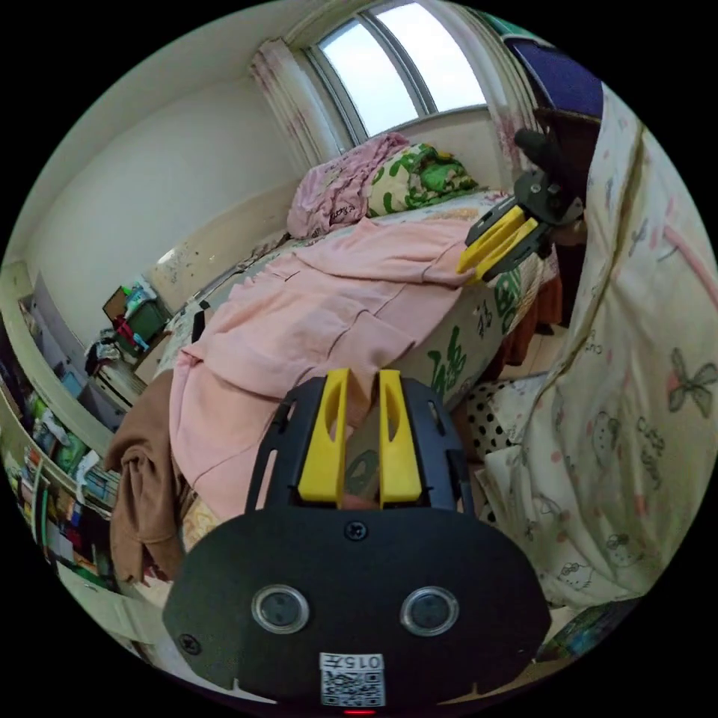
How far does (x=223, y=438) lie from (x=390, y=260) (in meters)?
0.52

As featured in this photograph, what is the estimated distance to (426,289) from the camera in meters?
0.38

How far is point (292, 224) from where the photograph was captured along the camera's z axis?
5.966 feet

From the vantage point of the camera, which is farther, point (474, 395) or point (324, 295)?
point (474, 395)

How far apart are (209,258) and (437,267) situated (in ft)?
10.71

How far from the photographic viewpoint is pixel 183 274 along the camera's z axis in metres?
2.12

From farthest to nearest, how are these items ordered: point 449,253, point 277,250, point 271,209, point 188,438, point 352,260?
1. point 271,209
2. point 277,250
3. point 352,260
4. point 449,253
5. point 188,438

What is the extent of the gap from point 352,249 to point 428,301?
17.06 inches

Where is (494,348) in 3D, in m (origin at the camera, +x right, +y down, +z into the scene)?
(0.438, -0.061, 0.607)

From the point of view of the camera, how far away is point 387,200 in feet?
3.82

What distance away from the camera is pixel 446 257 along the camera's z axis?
414 millimetres

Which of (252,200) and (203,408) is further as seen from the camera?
(252,200)

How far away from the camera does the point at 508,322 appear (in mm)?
589

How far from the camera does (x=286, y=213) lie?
2.66 meters

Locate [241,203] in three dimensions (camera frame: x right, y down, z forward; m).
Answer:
(-1.762, -2.408, 2.239)

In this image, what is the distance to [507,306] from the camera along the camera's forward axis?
1.817ft

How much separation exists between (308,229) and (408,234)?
142.7cm

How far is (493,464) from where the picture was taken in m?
0.42

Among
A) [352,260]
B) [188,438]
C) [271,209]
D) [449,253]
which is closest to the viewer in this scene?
[188,438]

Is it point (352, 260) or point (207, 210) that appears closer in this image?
point (352, 260)

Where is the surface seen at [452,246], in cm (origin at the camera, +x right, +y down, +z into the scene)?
(22.6, -29.9, 44.4)

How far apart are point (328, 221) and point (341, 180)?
1.299 feet

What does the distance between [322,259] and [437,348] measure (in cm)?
54.4
